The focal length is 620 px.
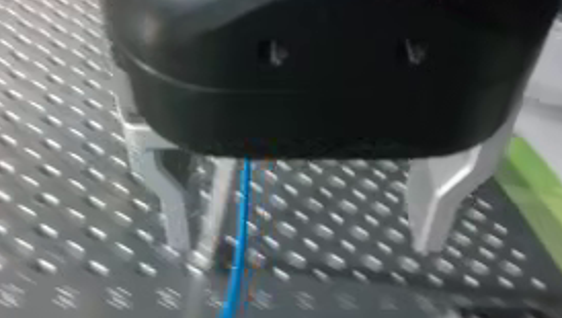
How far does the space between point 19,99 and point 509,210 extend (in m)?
0.282

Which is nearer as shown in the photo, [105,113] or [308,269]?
[308,269]

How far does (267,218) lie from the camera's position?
1.003ft

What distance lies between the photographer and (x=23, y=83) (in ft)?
1.117

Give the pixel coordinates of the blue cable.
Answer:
(236, 249)

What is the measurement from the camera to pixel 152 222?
28.2 centimetres

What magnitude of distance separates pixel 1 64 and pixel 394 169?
0.763ft

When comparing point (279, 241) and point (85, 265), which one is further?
point (279, 241)

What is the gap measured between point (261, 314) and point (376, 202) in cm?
11.3

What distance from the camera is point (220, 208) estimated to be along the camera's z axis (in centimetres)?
25.4

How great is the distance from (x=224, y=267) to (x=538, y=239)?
0.622 ft

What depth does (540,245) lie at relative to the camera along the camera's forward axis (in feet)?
1.151

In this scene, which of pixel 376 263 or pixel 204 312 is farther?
pixel 376 263

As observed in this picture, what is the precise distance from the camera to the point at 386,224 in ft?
1.075

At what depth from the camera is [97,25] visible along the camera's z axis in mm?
413

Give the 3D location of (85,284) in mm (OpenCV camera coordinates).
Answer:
(-78, 50, 243)

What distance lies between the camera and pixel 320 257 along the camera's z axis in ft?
0.963

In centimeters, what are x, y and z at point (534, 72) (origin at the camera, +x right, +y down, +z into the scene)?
(22.8, -7.7, 58.0)
